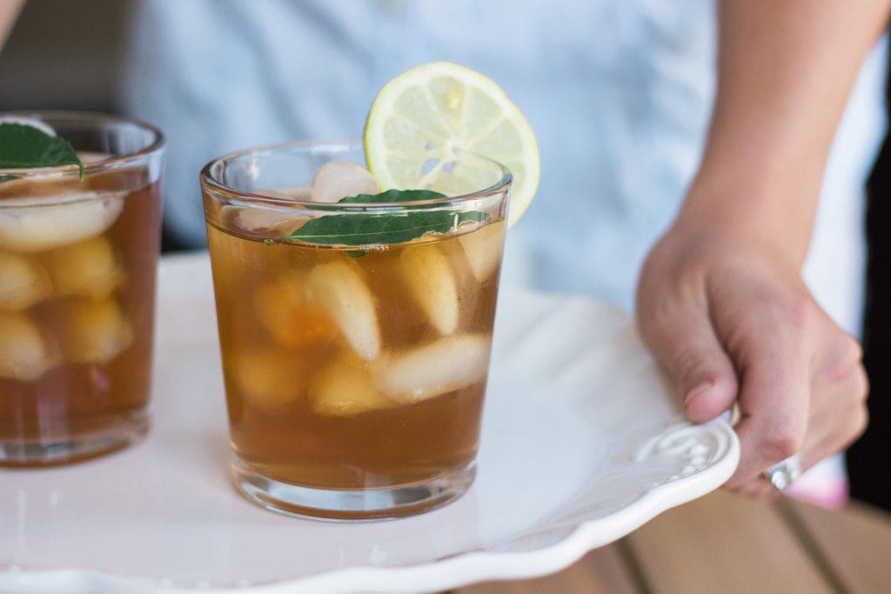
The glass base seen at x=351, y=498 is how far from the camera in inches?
Its depth is about 18.1 in.
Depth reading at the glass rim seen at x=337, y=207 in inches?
16.9 in from the camera.
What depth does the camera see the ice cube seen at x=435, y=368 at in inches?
Looks like 18.0 in.
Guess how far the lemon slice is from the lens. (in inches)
Estimated at 19.3 in.
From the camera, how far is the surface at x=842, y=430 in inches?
It's roughly 22.0 in from the lens.
